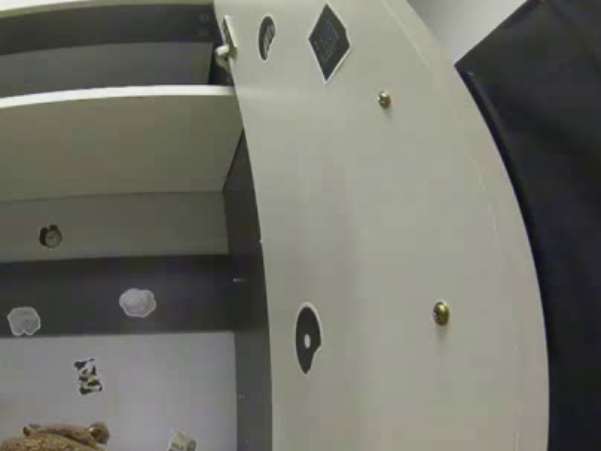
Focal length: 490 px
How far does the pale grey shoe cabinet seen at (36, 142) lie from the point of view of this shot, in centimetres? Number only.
49.4
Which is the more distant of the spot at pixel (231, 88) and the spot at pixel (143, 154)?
spot at pixel (143, 154)
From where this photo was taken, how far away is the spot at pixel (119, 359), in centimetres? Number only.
58.2
